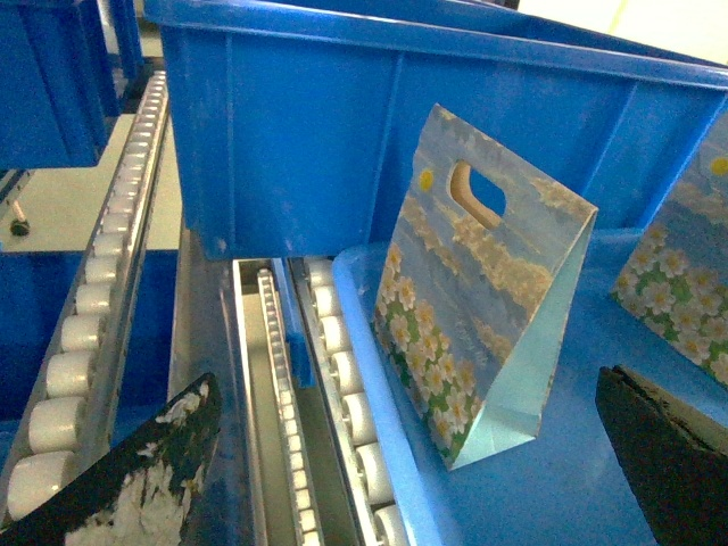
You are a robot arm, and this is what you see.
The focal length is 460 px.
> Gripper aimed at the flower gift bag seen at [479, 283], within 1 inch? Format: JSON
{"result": false}
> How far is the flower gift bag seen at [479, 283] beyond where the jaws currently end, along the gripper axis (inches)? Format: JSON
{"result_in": 4.2}
